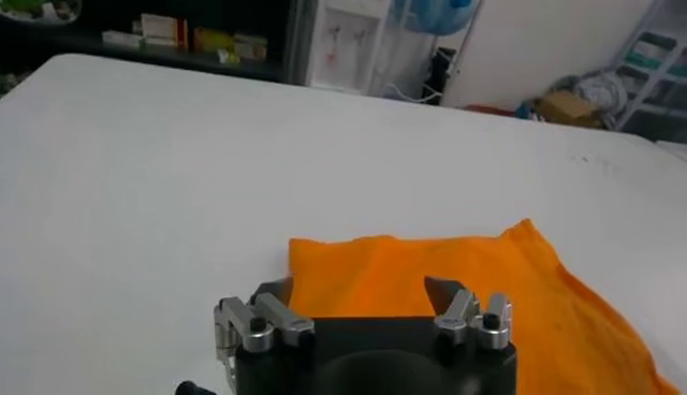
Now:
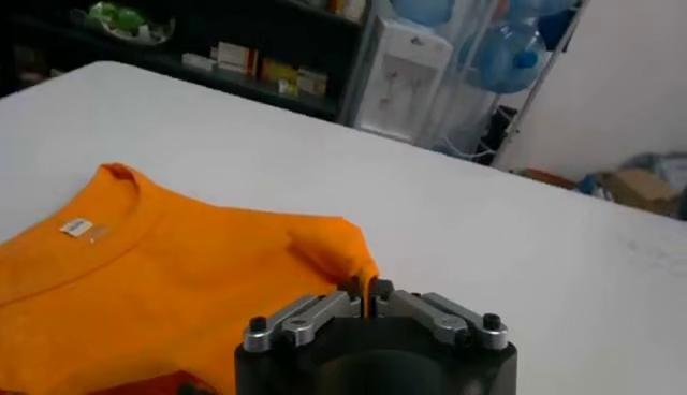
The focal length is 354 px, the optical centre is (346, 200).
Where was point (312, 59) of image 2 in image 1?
[247, 22]
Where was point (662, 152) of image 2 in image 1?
[580, 74]
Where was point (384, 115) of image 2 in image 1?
[333, 71]
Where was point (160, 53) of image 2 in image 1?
[72, 34]
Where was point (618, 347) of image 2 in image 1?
[597, 238]
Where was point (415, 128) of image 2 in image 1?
[366, 79]
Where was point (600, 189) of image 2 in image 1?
[534, 114]
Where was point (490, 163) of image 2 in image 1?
[439, 105]
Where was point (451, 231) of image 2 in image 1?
[451, 171]
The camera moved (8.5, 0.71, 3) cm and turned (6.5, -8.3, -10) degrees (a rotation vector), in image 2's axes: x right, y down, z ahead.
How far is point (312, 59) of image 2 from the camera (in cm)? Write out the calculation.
Match in image 1: (247, 22)
Lens distortion: small
Without the rotation = (247, 22) rotated by (-6.5, 8.3, 10) degrees = (330, 64)
Shift in x = 330 − 312 = 18 px
Pixels from centre = 330 − 346 = -16 px
Depth = (focal length × move right − pixels from centre × move ahead) ÷ shift = (354 × 8.5 − (-16) × 3) ÷ 18 = (3009 − (-48)) ÷ 18 = 3057 ÷ 18 = 169.8 cm
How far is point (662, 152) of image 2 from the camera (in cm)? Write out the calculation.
Match in image 1: (580, 74)
Lens distortion: small
Without the rotation = (580, 74) rotated by (-6.5, 8.3, 10) degrees = (671, 156)
Shift in x = 671 − 662 = 9 px, too small to triangulate
Estimated depth ≈ 209.8 cm
